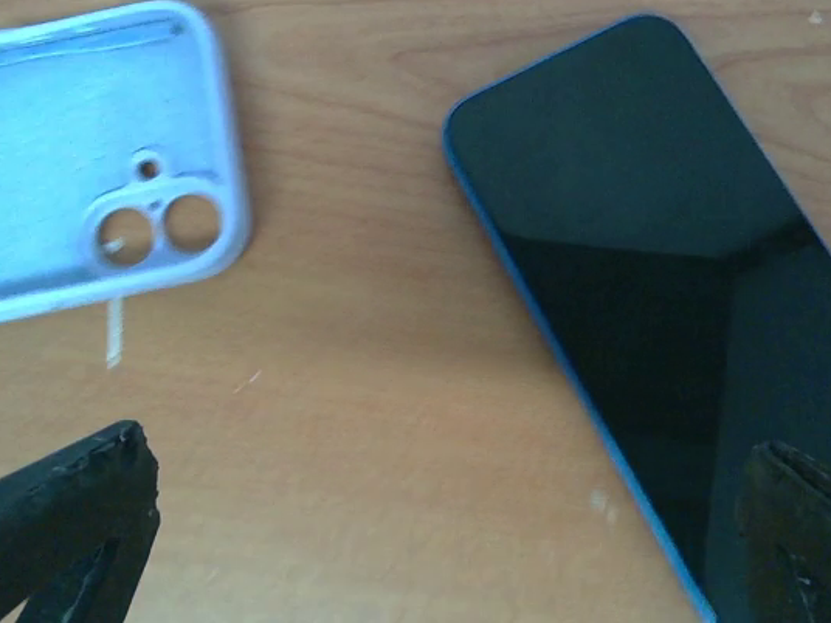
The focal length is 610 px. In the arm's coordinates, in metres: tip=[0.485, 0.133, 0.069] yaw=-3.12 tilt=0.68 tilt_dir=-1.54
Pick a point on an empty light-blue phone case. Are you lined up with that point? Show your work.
Empty light-blue phone case: pixel (55, 157)
Where the gripper would land, going straight down: (454, 422)
Error right in the picture ≈ -0.108 m
Error up in the picture ≈ 0.069 m
Picture right, in the arm's axes = (cos(yaw), sin(yaw)) = (cos(-3.12), sin(-3.12)) = (-1.000, -0.022)
Picture up, in the arm's axes = (-sin(yaw), cos(yaw)) = (0.022, -1.000)
Move = error right · picture right + error up · picture up = -0.108 · (-1.000, -0.022) + 0.069 · (0.022, -1.000) = (0.110, -0.067) m
Target = tip + move = (0.485, 0.133) + (0.110, -0.067) = (0.595, 0.066) m
Distance to move = √(0.110² + (-0.067)²) = 0.129 m
Lined up (within 0.02 m)? 0.129 ≥ 0.02, so no
